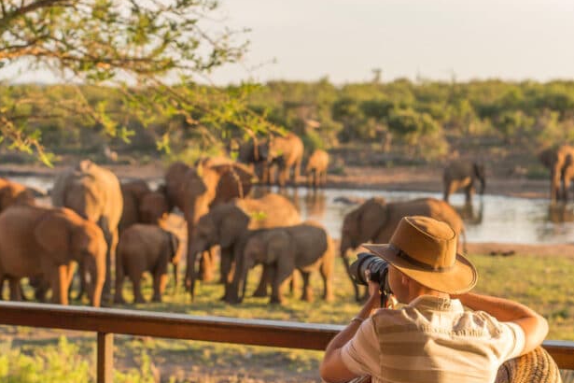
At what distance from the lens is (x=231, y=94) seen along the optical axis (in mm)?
4435

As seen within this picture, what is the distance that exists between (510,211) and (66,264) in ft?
53.9

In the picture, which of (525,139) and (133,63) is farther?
(525,139)

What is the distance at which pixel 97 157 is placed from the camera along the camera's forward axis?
41.5m

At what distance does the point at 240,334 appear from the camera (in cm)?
248

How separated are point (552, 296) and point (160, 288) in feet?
15.0

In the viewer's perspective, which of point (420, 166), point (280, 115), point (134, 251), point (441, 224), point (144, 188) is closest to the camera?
point (441, 224)

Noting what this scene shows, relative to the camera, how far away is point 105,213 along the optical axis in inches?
456

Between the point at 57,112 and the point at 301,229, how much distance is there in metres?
6.53

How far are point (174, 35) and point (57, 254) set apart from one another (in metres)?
5.60

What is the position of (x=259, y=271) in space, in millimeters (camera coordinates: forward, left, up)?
(13590, 403, -1148)

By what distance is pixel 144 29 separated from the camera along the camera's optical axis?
4.34 meters

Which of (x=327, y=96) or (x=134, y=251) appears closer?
(x=134, y=251)

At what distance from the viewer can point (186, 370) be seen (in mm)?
7355

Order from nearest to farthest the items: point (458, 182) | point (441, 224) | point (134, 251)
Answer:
point (441, 224) < point (134, 251) < point (458, 182)

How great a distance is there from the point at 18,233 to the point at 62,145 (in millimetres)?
37922

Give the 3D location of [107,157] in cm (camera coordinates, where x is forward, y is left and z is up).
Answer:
(4056, 772, 147)

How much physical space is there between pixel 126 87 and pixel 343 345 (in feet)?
9.09

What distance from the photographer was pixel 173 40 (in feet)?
14.5

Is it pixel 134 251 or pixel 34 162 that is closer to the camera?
pixel 134 251

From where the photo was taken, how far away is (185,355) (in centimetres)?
787

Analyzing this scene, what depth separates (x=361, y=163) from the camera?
127 feet

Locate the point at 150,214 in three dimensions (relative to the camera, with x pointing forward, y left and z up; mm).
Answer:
(13490, 1949, -327)
